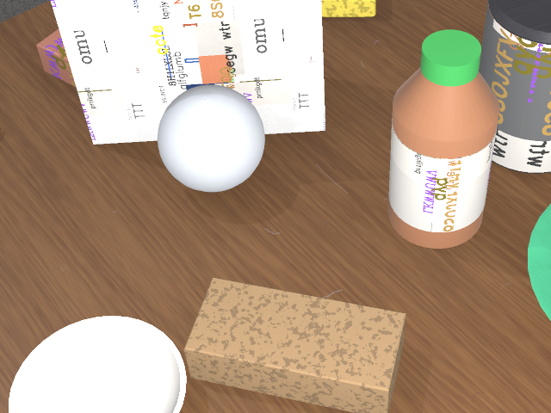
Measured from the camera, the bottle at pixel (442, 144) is 48 cm away.
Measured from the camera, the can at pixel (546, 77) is 52 cm away.
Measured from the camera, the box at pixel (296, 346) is 47 cm away.
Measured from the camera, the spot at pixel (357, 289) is 53 cm away.
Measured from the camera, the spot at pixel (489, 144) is 49 cm away.
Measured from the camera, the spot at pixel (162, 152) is 56 cm away.
